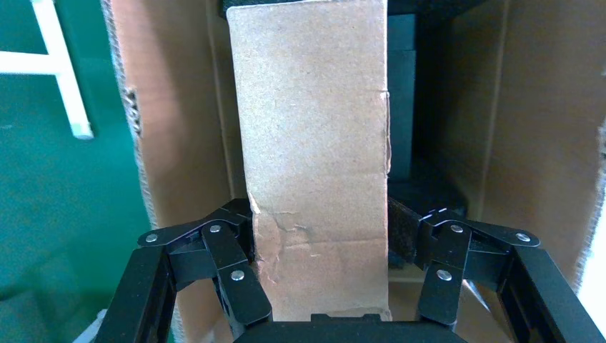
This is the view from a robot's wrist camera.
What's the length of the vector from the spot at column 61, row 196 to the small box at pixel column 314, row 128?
46.3 inches
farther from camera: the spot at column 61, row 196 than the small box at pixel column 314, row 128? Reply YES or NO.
YES
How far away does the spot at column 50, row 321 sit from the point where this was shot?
49.2 inches
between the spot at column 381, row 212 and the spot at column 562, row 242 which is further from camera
the spot at column 562, row 242
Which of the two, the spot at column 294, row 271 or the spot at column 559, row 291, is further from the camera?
the spot at column 294, row 271
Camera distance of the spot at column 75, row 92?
32.4 inches
